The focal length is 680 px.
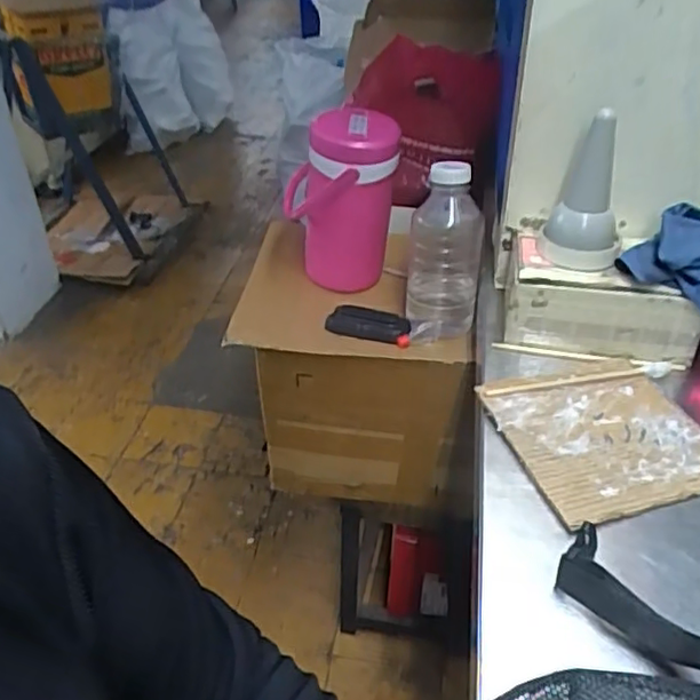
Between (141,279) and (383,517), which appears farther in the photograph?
(141,279)

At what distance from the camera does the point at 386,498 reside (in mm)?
1044

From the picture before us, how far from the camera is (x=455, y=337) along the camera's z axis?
3.025 ft

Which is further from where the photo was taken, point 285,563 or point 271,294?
point 285,563

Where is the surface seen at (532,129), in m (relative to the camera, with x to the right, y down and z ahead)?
(0.203, -0.245, 0.758)

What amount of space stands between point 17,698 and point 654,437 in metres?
0.564

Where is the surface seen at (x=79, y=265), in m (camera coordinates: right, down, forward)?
(-0.988, -0.307, 2.486)

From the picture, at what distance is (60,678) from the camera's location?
0.212 metres

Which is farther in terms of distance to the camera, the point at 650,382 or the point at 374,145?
the point at 374,145

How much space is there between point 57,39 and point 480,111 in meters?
1.648

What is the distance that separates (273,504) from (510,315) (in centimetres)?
102.0

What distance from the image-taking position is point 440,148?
1.049 m

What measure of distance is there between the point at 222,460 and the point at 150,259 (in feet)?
3.408

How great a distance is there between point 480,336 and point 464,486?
22.8 centimetres

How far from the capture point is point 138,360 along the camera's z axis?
81.47 inches

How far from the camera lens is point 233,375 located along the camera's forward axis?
1946mm

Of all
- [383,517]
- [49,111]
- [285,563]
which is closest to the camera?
[383,517]

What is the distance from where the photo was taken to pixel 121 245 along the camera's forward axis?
247.5cm

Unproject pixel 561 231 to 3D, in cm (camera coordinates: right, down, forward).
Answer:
(22.6, -12.7, 72.9)

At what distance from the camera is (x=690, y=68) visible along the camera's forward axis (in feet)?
2.206

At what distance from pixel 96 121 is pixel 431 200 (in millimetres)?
1865

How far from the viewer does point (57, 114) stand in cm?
214.9

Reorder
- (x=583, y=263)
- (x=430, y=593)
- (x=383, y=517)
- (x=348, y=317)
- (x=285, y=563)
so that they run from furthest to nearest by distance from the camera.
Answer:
(x=285, y=563) → (x=430, y=593) → (x=383, y=517) → (x=348, y=317) → (x=583, y=263)
